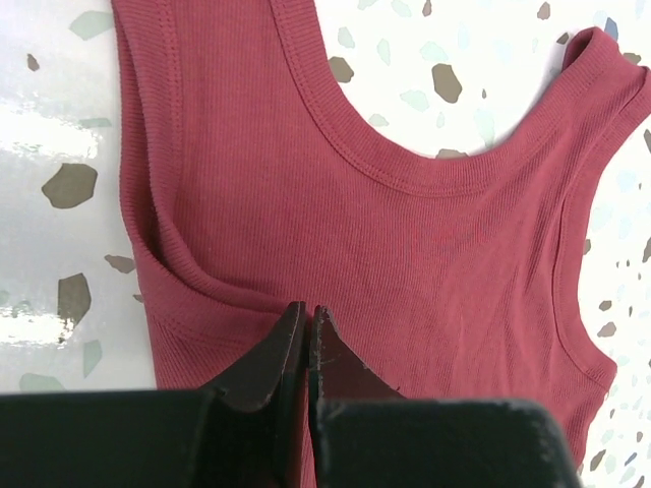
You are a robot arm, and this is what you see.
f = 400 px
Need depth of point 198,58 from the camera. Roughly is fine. 15 cm
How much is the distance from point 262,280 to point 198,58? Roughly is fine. 9 cm
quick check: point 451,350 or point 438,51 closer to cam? Point 438,51
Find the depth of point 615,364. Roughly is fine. 29 cm
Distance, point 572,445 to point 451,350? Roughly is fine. 15 cm
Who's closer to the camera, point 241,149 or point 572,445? Point 241,149
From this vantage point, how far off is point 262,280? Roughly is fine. 18 cm
